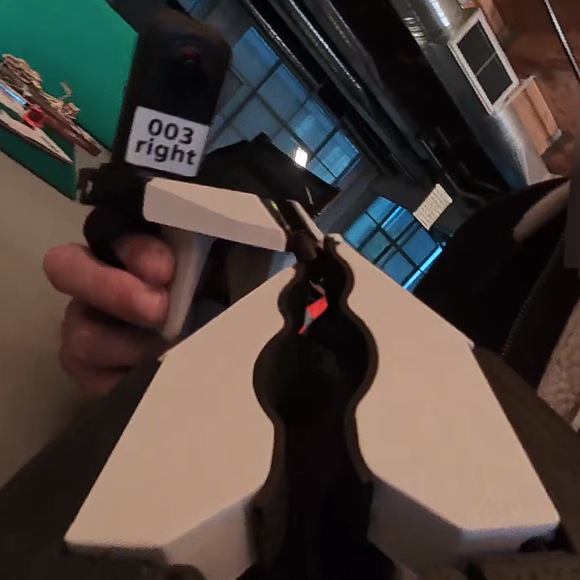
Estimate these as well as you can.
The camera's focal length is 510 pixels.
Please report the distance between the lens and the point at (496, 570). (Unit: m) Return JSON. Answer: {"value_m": 0.059}
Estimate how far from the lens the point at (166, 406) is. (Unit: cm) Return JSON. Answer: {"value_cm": 8.5}
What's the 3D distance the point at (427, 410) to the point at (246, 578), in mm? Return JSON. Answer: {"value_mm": 216}
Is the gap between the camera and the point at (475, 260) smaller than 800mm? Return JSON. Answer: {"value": true}
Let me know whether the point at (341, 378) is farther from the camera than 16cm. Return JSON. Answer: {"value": true}
